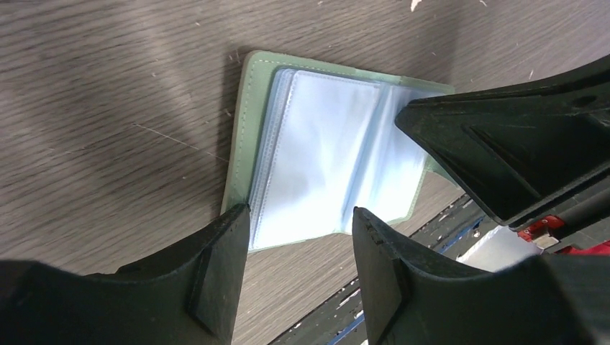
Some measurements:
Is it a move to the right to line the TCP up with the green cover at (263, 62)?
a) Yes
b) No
b

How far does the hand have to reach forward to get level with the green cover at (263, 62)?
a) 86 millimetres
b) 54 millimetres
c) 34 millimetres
c

